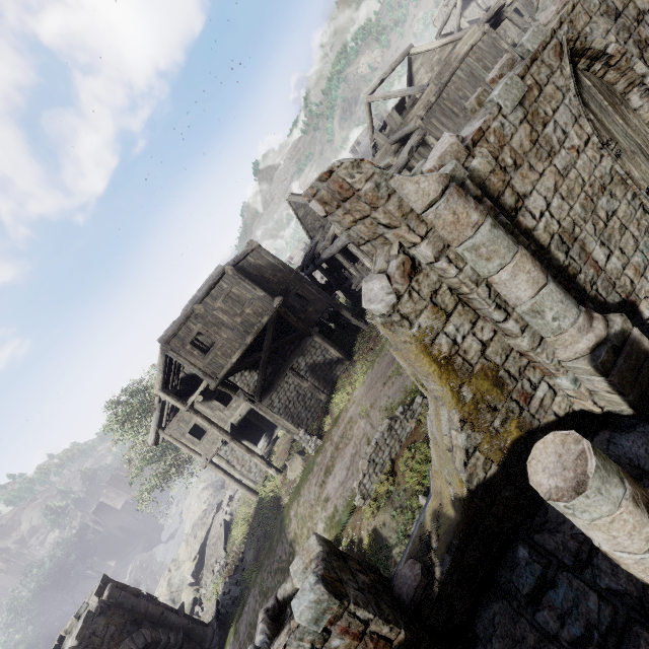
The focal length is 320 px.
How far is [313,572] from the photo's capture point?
13.7 feet

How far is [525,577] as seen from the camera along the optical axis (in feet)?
15.7

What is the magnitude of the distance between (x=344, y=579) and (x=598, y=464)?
12.9ft

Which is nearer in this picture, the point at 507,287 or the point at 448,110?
the point at 507,287

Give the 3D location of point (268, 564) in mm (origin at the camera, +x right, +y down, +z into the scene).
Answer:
(-2356, 10041, 13586)

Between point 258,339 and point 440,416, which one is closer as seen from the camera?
point 440,416

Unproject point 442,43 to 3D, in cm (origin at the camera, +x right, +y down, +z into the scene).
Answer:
(771, -1836, 2117)

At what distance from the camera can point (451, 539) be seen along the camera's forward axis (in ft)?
16.2

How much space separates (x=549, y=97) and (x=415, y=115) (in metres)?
15.5

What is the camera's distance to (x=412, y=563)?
5.10 m

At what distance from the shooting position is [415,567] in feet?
16.4

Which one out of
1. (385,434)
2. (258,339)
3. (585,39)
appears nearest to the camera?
(585,39)

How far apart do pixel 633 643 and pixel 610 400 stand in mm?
3022

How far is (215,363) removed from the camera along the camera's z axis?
587 inches

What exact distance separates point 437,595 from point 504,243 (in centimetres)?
517

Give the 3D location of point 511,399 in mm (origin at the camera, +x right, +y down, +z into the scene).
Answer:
(2991, 1192, 5188)

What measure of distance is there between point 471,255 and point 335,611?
4900mm

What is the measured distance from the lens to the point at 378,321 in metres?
5.12

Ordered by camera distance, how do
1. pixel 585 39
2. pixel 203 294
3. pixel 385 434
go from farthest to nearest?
pixel 203 294 → pixel 385 434 → pixel 585 39

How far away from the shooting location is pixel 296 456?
16.8 m

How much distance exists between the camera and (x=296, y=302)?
25609 millimetres

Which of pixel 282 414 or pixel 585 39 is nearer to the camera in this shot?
pixel 585 39

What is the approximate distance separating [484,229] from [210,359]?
13107 mm
